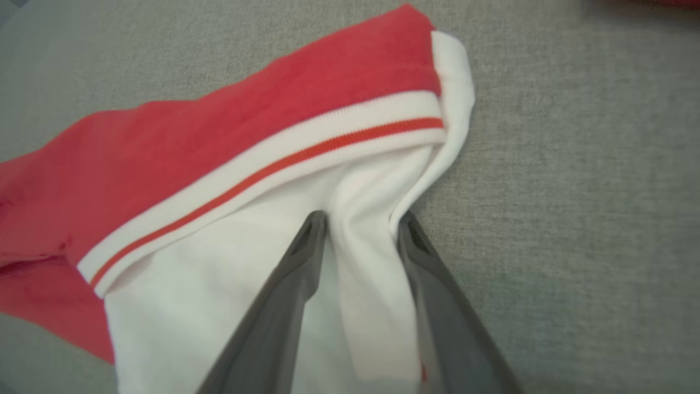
1. Give me the range from the camera to the point at x=379, y=220. Answer in millimetres.
91 millimeters
2. Depth reading at the point at x=237, y=76 (millimetres)?
134 millimeters
3. Say the depth of the point at x=458, y=126. Answer in millimetres.
90 millimeters
4. How far off is the point at x=224, y=160 from whoever took this picture (millimetres)?
102 millimeters
5. What's the depth to the point at x=573, y=51 (millimetres)?
90 millimeters
